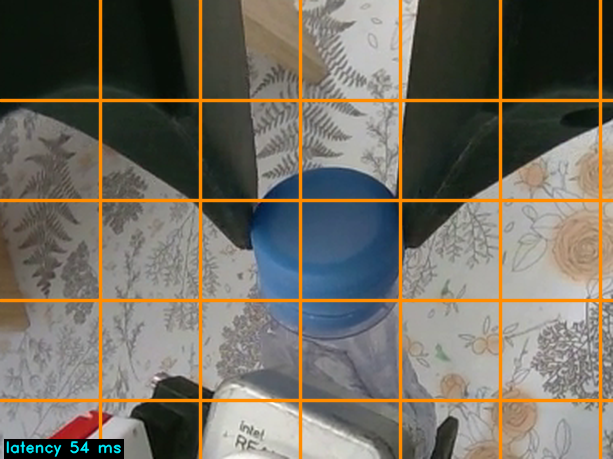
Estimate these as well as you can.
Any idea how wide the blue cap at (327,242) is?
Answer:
It measures about 0.031 m.
